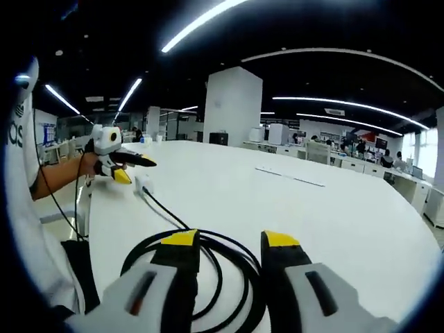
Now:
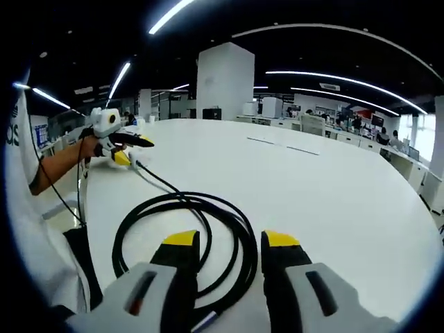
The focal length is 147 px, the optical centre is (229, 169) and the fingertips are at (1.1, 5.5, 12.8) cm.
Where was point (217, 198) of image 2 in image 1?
[225, 237]
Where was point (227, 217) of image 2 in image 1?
[235, 256]
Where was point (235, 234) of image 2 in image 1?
[245, 274]
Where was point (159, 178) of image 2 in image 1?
[165, 209]
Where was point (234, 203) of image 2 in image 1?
[243, 242]
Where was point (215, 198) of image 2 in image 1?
[223, 237]
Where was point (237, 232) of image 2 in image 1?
[247, 272]
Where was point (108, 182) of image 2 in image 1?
[111, 204]
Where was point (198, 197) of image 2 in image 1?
[206, 233]
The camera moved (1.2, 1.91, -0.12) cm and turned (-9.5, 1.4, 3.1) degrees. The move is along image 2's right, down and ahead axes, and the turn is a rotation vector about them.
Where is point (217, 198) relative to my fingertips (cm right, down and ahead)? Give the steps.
In image 1: (225, 237)
Lens distortion: too large to triangulate
Depth by eye ≈ 18.6 cm
Right of the camera = (x - centre x) * depth / focal length = (217 - 229) * 18.6 / 147 = -1.5 cm
Down from the camera = (y - centre y) * depth / focal length = (198 - 169) * 18.6 / 147 = 3.7 cm
Offset = (right, down, depth) - fingertips = (-1.5, 3.7, 18.6) - (1.1, 5.5, 12.8) = (-2.6, -1.8, 5.8) cm
If I closed now, would that point be between the fingertips? no
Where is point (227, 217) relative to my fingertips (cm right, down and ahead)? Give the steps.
In image 1: (235, 256)
Lens distortion: too large to triangulate
Depth by eye ≈ 16.3 cm
Right of the camera ≈ -0.3 cm
Down from the camera ≈ 5.5 cm
Offset = (right, down, depth) - fingertips = (-0.3, 5.5, 16.3) - (1.1, 5.5, 12.8) = (-1.4, 0.0, 3.5) cm
If I closed now, would that point be between the fingertips? no
